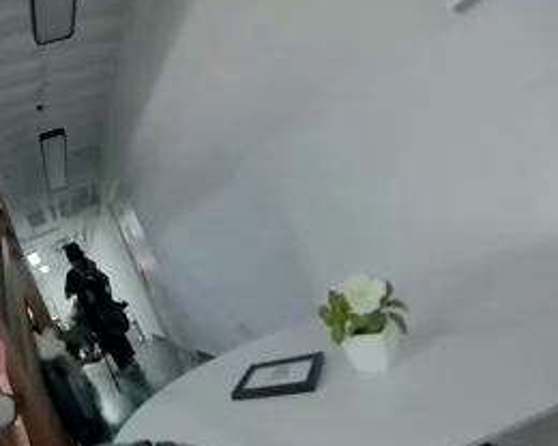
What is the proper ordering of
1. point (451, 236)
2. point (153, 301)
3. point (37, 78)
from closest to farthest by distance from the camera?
point (451, 236), point (37, 78), point (153, 301)

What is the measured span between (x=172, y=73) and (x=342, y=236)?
1266 millimetres

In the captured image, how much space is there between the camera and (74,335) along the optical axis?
2.727 metres

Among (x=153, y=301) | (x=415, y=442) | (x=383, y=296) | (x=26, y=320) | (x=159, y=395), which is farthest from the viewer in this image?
(x=153, y=301)

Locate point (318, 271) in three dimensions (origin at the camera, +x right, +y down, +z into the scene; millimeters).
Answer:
(173, 203, 1432)

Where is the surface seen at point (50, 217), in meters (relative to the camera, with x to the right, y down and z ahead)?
(-2.906, -0.173, 3.506)

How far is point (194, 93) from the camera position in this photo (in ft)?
5.395

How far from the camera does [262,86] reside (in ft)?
4.306

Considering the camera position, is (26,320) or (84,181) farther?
(84,181)

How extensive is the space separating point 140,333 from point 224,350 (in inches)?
82.21

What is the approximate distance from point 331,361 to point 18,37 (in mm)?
2238

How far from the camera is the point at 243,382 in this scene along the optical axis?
566 millimetres

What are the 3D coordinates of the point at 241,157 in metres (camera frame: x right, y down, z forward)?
(-0.169, -0.313, 1.568)

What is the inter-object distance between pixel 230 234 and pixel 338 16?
1.216 meters

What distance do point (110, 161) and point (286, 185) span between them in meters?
2.457

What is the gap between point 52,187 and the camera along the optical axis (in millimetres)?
2837

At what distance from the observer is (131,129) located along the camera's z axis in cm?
238.7

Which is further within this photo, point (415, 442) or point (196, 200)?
point (196, 200)

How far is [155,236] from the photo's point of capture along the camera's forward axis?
283.3cm

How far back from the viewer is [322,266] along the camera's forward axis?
1405mm

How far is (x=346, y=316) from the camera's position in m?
0.472

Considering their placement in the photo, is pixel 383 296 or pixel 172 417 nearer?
pixel 383 296

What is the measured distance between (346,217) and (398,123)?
38.2 centimetres
